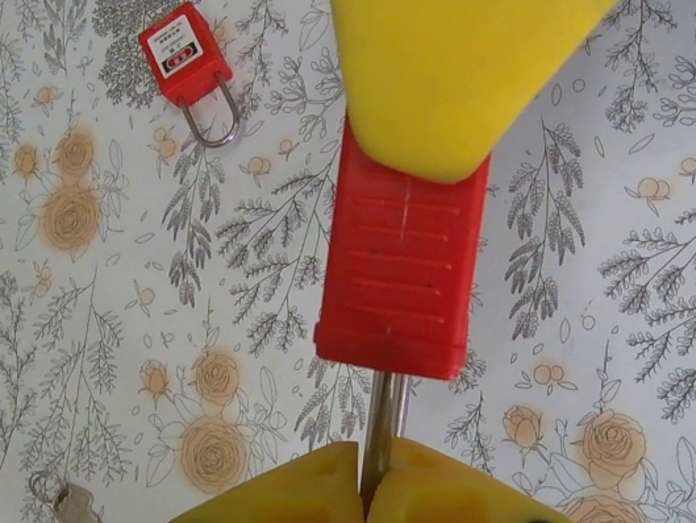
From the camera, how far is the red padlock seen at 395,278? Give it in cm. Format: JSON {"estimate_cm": 6.6}
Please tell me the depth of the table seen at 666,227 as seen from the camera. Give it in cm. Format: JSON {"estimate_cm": 23.4}
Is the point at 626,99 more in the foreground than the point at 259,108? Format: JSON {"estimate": true}
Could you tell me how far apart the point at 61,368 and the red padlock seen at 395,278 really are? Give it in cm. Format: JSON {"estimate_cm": 30.7}
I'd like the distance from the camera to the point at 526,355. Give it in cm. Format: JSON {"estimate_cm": 24.1}
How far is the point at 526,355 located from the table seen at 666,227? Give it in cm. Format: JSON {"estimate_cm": 8.7}
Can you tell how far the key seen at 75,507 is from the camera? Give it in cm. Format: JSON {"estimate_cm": 28.8}
